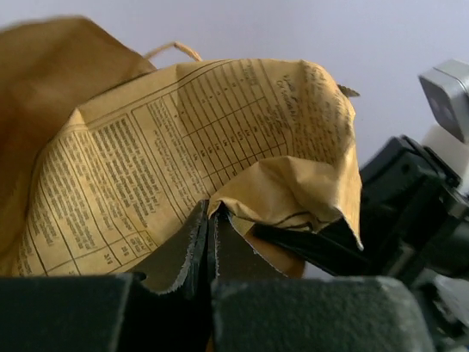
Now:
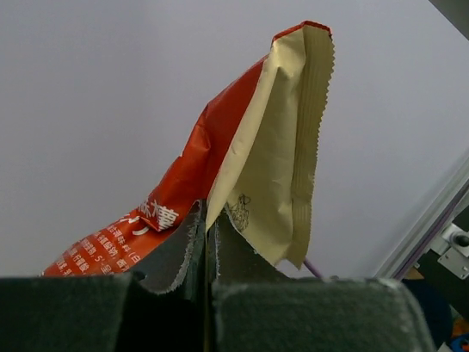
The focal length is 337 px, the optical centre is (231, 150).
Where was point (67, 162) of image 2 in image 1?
[210, 10]
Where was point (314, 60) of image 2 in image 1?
moved
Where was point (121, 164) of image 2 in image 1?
[265, 28]
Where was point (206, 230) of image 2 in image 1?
on the gripper
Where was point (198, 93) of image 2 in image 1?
out of view
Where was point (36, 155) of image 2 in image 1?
out of view
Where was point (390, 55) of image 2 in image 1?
out of view
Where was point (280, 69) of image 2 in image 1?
moved
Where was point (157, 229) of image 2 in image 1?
moved
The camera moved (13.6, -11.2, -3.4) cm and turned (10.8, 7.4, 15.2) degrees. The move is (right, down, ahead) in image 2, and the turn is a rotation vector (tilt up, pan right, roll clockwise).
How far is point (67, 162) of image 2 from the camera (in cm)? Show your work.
In image 1: (210, 10)
Lens distortion: small
With the camera's turn undone = (210, 10) rotated by (-10.8, -7.4, -15.2) degrees = (142, 92)
Parallax in x = 142 - 67 = 75 px
Pixels from centre = 142 - 231 = -89 px
Depth = (focal length × move right - pixels from centre × move ahead) / parallax = (337 × 13.6 - (-89) × (-3.4)) / 75 = (4583.2 - 302.6) / 75 = 4280.6 / 75 = 57.1 cm
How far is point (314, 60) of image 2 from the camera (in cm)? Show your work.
In image 1: it moved, so can't triangulate
Depth ≈ 12.3 cm
